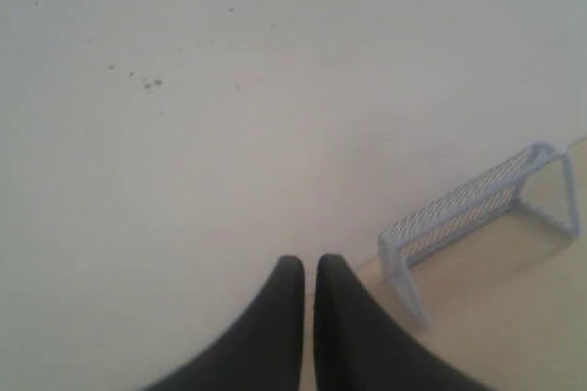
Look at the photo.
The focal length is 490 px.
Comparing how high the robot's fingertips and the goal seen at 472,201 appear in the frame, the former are lower.
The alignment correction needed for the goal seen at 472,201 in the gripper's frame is 15.1 centimeters right and 10.8 centimeters down.
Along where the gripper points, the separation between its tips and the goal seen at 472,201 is 33.1 centimeters.
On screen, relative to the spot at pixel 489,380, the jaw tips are higher.
